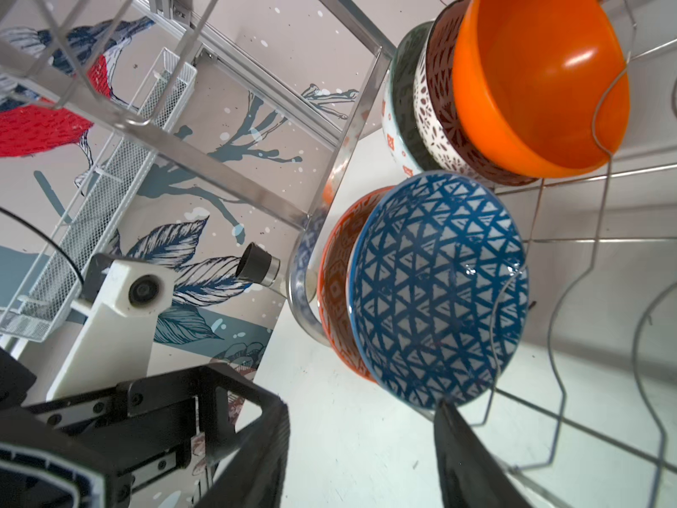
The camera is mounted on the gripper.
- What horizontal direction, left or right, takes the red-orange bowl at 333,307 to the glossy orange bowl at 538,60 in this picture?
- Right
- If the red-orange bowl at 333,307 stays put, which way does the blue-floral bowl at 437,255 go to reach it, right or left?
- Left
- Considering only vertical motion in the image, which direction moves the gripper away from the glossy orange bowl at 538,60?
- Down
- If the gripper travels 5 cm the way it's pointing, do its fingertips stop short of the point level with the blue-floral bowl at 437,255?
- Yes
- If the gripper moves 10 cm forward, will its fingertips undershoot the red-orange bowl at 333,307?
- No
